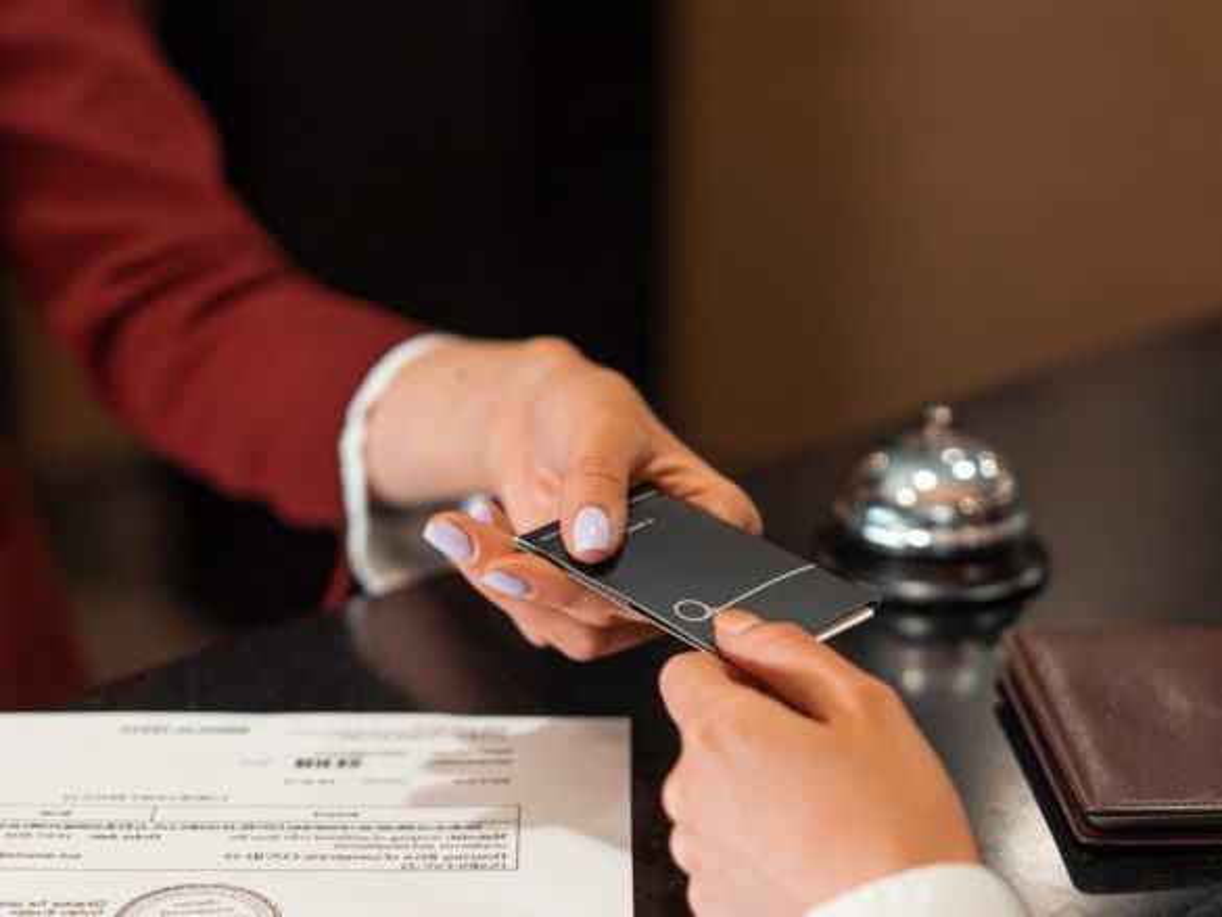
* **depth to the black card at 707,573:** 827 mm
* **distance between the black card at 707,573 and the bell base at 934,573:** 150 mm
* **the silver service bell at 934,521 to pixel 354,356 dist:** 244 mm
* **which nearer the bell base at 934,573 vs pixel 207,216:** the bell base at 934,573
